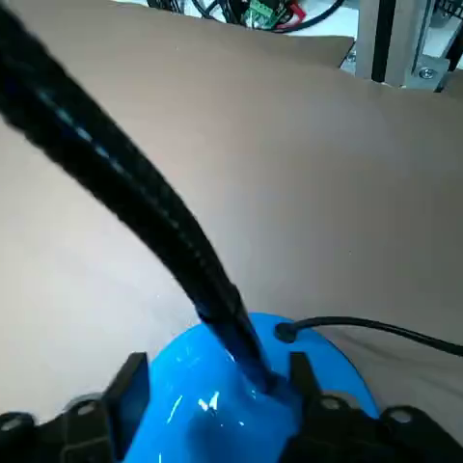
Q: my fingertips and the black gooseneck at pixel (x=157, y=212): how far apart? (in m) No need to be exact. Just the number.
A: 0.11
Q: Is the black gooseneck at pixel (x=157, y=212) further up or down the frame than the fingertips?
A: up
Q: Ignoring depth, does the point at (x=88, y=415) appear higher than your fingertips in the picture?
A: no
